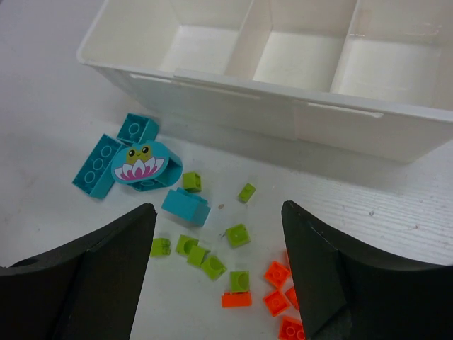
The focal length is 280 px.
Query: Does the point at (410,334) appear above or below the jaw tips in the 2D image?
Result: below
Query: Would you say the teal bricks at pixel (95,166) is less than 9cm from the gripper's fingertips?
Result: nope
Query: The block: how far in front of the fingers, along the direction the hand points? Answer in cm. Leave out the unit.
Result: 5.0
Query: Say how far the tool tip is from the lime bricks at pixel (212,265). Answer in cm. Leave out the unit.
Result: 10.4
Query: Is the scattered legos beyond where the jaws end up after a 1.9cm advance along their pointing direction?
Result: yep
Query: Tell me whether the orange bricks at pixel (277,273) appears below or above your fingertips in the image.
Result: below
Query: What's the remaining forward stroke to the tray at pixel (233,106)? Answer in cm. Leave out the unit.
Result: 10.1
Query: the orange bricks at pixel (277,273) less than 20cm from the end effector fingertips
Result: yep
